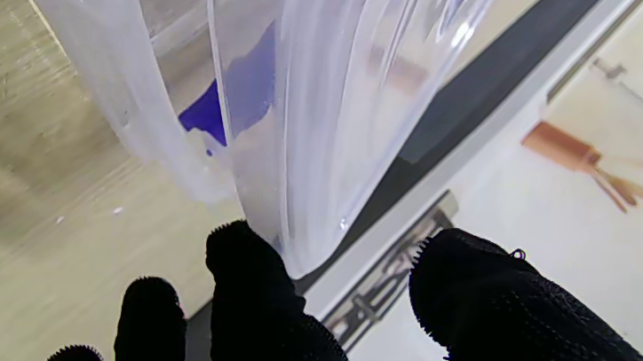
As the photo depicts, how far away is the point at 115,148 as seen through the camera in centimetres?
22.6

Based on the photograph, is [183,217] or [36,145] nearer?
[36,145]

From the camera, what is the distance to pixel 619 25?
0.736 meters

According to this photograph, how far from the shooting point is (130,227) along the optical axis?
0.914 feet

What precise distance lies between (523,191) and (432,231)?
148 mm

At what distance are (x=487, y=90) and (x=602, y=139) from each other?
6.78 inches

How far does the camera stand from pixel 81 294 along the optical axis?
284mm

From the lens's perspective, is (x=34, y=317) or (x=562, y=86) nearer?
(x=34, y=317)

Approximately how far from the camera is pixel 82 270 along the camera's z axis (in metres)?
0.267

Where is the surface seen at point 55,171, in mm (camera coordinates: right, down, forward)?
(-114, -4, 204)

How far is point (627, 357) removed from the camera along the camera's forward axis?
67mm

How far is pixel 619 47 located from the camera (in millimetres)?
728

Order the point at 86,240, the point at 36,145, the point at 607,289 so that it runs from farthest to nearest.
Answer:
1. the point at 607,289
2. the point at 86,240
3. the point at 36,145

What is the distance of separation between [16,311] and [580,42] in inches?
28.57

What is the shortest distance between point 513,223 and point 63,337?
49.9 cm

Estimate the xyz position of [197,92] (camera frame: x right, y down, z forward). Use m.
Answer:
(-0.059, -0.041, 0.233)

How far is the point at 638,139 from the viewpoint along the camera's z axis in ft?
2.219

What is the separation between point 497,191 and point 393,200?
141 mm

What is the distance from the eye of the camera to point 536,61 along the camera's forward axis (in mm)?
679

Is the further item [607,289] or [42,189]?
[607,289]

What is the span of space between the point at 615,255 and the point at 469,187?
19.3 cm

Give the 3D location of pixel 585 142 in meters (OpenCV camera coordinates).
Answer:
(0.350, -0.049, 0.666)

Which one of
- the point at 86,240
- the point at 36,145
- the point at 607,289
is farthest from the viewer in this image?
the point at 607,289
